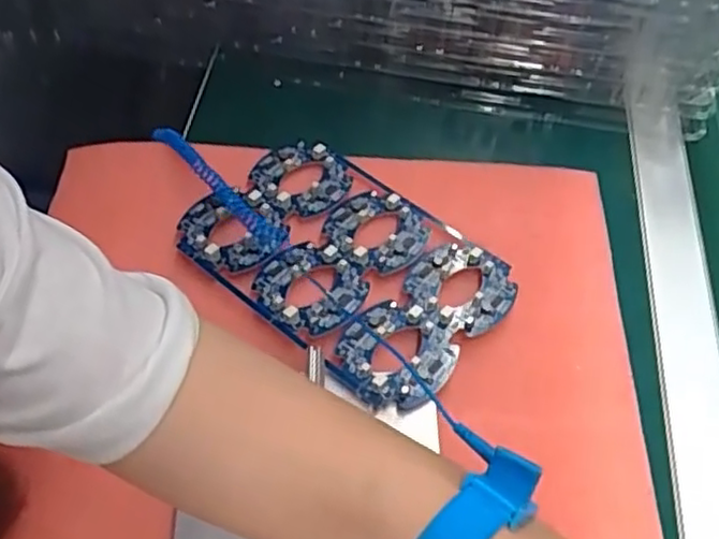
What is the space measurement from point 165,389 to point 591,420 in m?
0.281

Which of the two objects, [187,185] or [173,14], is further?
[173,14]

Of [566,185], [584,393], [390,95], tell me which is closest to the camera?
[584,393]

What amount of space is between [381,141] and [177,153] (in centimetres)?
18.3

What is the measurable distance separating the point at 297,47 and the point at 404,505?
421mm

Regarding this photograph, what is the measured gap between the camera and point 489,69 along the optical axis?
1.850 feet

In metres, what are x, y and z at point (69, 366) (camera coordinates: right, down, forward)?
(-0.092, 0.031, 0.227)

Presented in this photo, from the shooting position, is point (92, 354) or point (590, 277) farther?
point (590, 277)

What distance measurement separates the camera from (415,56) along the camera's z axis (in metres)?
0.566

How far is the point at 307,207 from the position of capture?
1.621 ft

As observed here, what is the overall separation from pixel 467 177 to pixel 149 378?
35.0 cm

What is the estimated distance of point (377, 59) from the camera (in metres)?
0.574

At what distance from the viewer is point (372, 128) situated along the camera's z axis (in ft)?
2.009

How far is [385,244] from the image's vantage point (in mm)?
476

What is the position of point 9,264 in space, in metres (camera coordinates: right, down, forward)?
(-0.109, -0.002, 0.223)

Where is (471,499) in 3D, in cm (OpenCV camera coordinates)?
(4.0, 8.1, 25.3)

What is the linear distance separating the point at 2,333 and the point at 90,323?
0.026 meters

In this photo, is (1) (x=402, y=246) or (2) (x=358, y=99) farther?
(2) (x=358, y=99)

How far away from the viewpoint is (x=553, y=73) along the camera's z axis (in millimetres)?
556

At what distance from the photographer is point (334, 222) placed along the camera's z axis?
487mm

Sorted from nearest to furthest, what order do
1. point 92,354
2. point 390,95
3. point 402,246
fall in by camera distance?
point 92,354
point 402,246
point 390,95

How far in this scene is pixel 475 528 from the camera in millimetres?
249
